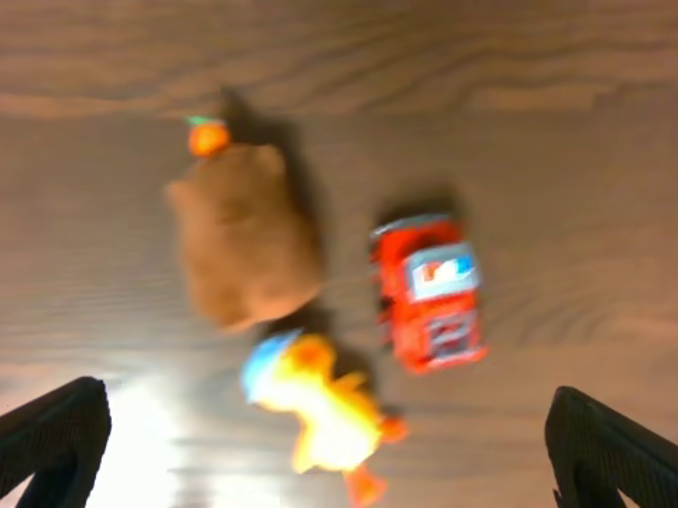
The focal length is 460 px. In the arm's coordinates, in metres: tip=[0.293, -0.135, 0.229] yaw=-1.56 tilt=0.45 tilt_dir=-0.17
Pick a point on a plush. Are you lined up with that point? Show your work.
Plush: pixel (243, 240)
Where the gripper would land: (294, 315)
Error right in the picture ≈ -0.031 m
Error up in the picture ≈ 0.044 m
Picture right, in the arm's axes = (cos(yaw), sin(yaw)) = (cos(-1.56), sin(-1.56)) = (0.011, -1.000)
Picture up, in the arm's axes = (-sin(yaw), cos(yaw)) = (1.000, 0.011)
Move = error right * picture right + error up * picture up = -0.031 * (0.011, -1.000) + 0.044 * (1.000, 0.011) = (0.044, 0.031) m
Goal = tip + move = (0.293, -0.135) + (0.044, 0.031) = (0.337, -0.104) m
Distance to move = sqrt(0.044^2 + 0.031^2) = 0.054 m
Lined up (within 0.02 m)? 0.054 >= 0.02, so no
